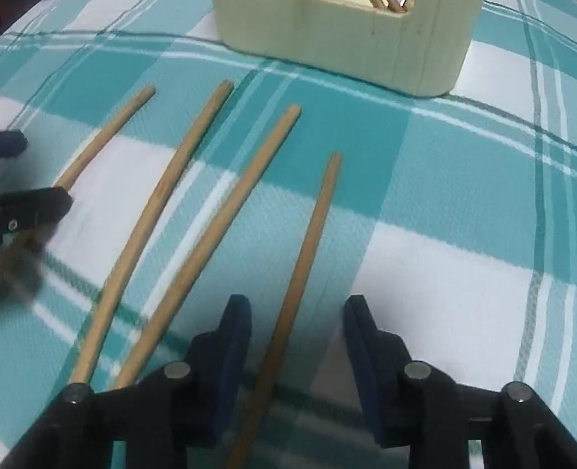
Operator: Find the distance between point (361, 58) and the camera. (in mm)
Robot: 164mm.
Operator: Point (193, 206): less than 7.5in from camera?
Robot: Yes.
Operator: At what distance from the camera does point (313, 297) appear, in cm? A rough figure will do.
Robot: 13cm.
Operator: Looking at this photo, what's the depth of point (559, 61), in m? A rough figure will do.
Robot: 0.19m.
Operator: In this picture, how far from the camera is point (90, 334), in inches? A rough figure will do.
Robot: 5in.
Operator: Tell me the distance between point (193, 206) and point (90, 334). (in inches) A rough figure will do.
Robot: 3in.
